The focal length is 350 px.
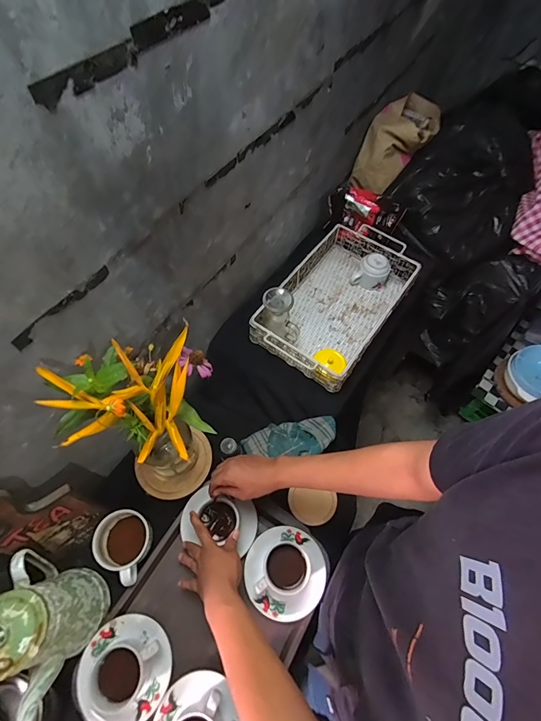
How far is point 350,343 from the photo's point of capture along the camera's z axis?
0.85 meters

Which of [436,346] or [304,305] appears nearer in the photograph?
[304,305]

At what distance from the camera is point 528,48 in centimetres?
92.7

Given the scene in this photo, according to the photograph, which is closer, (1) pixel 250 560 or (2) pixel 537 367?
(1) pixel 250 560

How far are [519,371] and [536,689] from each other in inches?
41.66

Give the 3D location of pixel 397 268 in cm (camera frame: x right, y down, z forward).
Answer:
(32.7, -23.8, 90.8)

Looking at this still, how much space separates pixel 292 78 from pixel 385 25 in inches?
11.79

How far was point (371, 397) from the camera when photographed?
1468 millimetres

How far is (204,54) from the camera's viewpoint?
1.386ft

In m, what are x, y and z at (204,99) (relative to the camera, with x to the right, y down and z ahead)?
(-0.086, -0.339, 0.457)

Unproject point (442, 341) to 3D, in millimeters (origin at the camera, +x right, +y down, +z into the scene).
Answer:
(534, -60, 1092)

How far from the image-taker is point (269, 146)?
2.106 ft

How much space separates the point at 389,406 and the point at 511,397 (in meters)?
0.47

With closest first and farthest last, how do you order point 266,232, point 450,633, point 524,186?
point 450,633 < point 266,232 < point 524,186

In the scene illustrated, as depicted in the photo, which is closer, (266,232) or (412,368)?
(266,232)

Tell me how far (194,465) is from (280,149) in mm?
648

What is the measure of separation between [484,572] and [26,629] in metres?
0.55

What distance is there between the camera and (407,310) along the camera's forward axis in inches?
42.79

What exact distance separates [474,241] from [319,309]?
0.43 metres

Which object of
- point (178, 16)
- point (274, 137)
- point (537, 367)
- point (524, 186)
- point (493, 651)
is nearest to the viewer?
point (493, 651)

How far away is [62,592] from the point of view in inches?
21.17

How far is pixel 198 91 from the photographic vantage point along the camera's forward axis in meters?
0.44

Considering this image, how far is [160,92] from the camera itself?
0.40m
